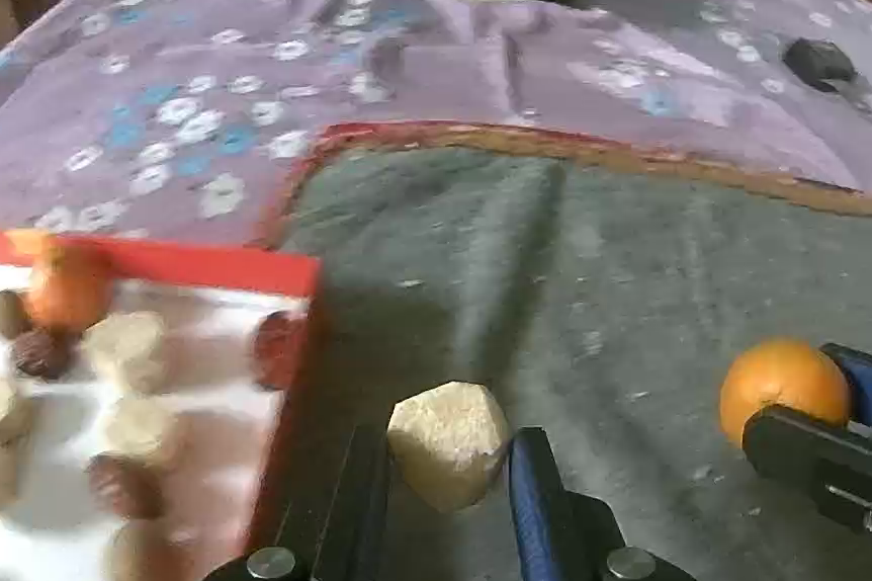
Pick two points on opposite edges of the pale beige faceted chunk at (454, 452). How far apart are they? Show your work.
True span ≈ 2.5 cm
Opposite edges: (429, 388), (475, 504)
Span in pixels = √((475 − 429)² + (504 − 388)²) = 125 px
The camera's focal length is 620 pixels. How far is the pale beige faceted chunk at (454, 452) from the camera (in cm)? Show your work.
Distance = focal length × true span ÷ span in pixels = 620 × 2.5 ÷ 125 = 12.4 cm
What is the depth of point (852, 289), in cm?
25.7
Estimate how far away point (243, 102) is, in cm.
32.3
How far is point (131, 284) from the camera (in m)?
0.221
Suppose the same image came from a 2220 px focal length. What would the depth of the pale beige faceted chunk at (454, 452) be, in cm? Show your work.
Distance = focal length × true span ÷ span in pixels = 2220 × 2.5 ÷ 125 = 44.4 cm
